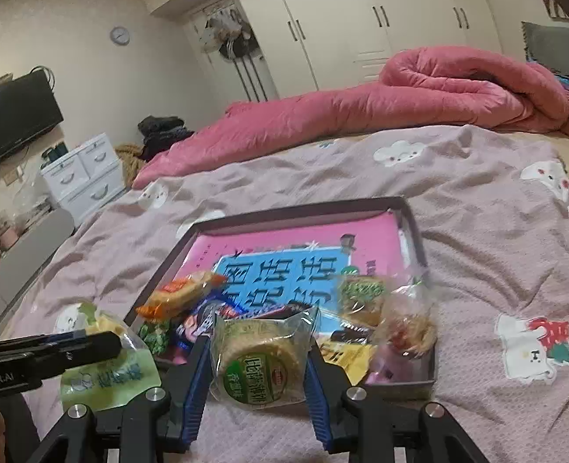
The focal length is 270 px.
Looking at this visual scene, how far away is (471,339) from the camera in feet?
0.519

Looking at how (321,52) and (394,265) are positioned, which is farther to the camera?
(321,52)

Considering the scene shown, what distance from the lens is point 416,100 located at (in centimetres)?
59.5

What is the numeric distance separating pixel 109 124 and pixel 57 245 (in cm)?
122.0

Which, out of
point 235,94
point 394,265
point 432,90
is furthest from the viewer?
point 235,94

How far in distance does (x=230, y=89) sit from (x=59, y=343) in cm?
356.9

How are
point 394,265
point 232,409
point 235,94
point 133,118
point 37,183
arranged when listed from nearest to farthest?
point 232,409, point 394,265, point 37,183, point 133,118, point 235,94

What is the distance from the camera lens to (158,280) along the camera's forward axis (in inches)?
12.21

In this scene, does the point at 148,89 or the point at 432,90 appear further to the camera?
the point at 148,89

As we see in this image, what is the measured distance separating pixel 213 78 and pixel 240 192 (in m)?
3.280

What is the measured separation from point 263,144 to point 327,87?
202.2 cm

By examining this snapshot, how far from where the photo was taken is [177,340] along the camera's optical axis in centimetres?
21.8

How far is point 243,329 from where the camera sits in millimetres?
102

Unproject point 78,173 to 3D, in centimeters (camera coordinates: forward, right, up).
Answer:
(120.6, -117.5, 39.5)

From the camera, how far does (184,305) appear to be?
24.2 centimetres

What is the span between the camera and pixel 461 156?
374mm

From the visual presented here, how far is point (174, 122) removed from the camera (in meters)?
2.087

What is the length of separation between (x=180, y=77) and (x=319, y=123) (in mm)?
2687

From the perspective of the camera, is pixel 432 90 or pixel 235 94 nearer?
pixel 432 90

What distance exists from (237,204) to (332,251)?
217 millimetres

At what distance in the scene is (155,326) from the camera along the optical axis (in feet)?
0.742

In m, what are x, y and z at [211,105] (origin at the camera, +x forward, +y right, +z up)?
(3.078, -0.877, 1.642)

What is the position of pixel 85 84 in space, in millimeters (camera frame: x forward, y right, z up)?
(1468, -1501, 1262)
